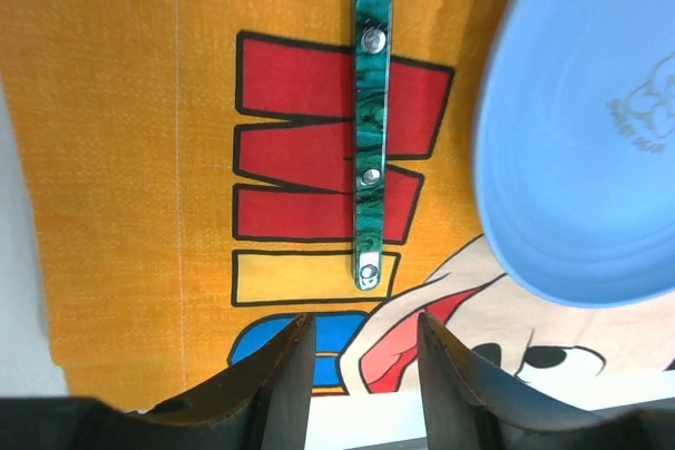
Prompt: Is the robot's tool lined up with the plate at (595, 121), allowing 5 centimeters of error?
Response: Nope.

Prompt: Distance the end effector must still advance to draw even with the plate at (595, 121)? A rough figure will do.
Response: That'd be 3 inches.

